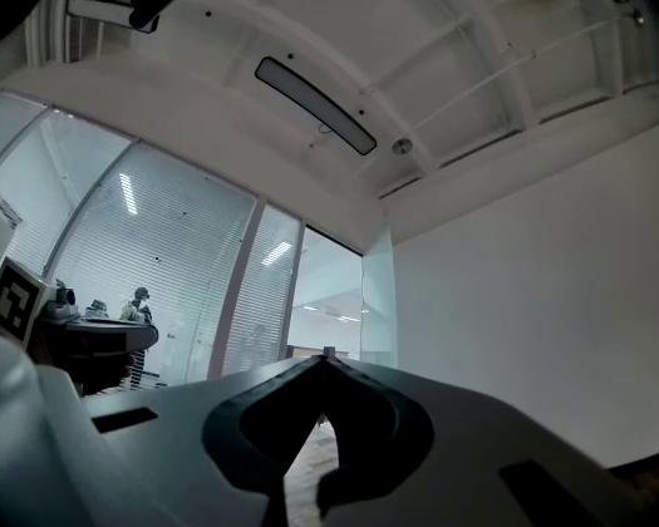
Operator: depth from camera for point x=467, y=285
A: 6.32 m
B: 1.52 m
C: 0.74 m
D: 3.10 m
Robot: B
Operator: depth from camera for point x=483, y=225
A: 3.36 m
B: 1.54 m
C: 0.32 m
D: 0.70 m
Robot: B
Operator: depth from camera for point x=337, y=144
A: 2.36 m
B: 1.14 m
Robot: A
